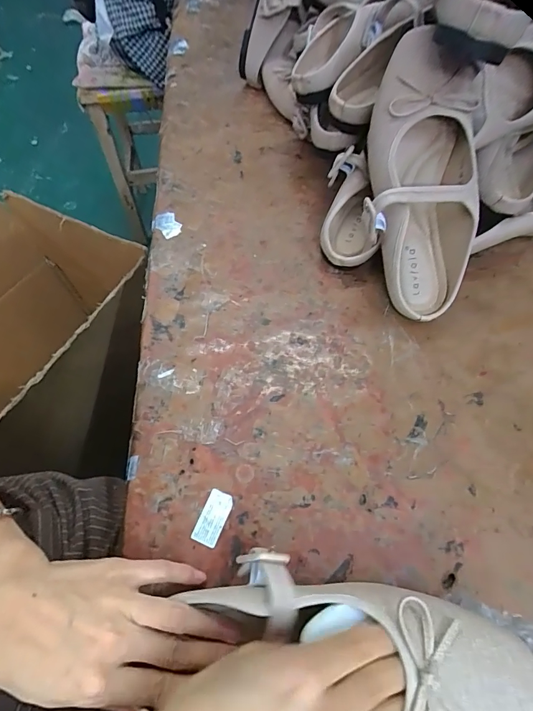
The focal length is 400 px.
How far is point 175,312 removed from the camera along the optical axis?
41.4cm

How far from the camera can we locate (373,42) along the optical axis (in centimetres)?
42.3

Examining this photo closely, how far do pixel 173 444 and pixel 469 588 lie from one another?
25.0cm

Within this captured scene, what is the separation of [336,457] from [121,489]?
10.70 inches

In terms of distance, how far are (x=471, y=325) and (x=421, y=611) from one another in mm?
267

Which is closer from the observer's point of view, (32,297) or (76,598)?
(76,598)

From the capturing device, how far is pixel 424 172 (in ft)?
1.263

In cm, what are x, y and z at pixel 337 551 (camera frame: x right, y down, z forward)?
(5.4, 14.9, 30.0)

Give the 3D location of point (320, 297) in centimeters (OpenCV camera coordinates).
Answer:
(5.7, -6.1, 41.9)

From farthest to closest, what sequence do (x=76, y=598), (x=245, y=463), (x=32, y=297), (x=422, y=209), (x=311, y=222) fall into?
(x=32, y=297), (x=311, y=222), (x=422, y=209), (x=245, y=463), (x=76, y=598)

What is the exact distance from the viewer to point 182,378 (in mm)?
378

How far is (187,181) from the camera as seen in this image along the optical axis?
0.523 meters

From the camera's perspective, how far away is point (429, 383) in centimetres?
36.5

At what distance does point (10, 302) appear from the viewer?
39.51 inches

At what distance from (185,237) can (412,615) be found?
1.375 feet

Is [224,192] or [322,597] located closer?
[322,597]

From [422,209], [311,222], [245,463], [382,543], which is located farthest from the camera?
[311,222]

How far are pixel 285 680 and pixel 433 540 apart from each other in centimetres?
16.0

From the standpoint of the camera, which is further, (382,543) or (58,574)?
(382,543)

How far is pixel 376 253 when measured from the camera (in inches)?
16.22

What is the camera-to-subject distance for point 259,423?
1.159 ft

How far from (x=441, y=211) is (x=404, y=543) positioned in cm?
29.0

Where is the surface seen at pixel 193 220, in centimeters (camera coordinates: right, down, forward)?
(-8.8, -16.4, 48.1)
